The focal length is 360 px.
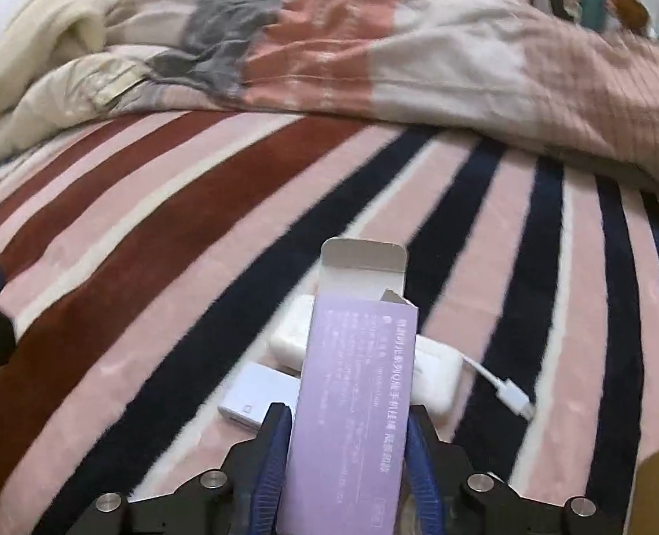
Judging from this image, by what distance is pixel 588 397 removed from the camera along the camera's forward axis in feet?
0.453

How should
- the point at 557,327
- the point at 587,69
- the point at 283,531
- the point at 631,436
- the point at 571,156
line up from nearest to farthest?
the point at 283,531
the point at 631,436
the point at 557,327
the point at 587,69
the point at 571,156

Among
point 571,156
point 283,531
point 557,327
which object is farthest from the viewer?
point 571,156

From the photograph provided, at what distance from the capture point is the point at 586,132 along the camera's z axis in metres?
0.261

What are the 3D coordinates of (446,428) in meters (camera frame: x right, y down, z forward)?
(0.050, 0.067, 0.135)

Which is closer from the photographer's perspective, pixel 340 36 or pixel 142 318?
pixel 142 318

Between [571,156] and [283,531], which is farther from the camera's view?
[571,156]

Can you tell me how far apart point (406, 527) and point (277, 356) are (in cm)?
9.1

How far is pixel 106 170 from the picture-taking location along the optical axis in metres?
0.304

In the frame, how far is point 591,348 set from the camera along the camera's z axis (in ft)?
0.520

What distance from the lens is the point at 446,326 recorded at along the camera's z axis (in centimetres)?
17.2

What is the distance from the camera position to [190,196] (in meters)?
0.257

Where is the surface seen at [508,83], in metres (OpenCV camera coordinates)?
(0.167, -0.185, 0.280)

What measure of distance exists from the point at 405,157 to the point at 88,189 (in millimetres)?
295

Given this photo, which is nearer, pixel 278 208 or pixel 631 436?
pixel 631 436

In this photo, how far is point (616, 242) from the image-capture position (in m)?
0.228

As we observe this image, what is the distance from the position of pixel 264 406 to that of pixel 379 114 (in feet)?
1.015

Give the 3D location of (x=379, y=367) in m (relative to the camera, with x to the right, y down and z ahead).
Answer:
(0.016, 0.032, 0.112)

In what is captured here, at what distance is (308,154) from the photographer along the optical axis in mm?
299

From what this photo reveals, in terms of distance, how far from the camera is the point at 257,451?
85 mm

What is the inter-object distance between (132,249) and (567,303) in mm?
281

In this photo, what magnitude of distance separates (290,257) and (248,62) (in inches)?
11.96

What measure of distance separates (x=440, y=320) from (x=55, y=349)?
0.219m
